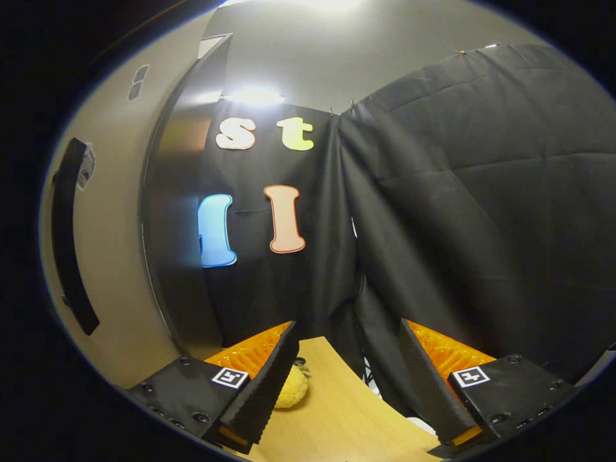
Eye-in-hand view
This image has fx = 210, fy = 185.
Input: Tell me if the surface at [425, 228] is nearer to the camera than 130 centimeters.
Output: Yes
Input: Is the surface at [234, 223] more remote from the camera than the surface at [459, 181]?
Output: Yes
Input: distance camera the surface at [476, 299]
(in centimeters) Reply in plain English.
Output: About 39.6 centimeters from the camera.
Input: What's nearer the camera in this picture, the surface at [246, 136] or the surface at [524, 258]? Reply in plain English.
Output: The surface at [524, 258] is closer.
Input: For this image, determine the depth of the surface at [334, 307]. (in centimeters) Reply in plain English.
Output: It's roughly 85.6 centimeters from the lens.
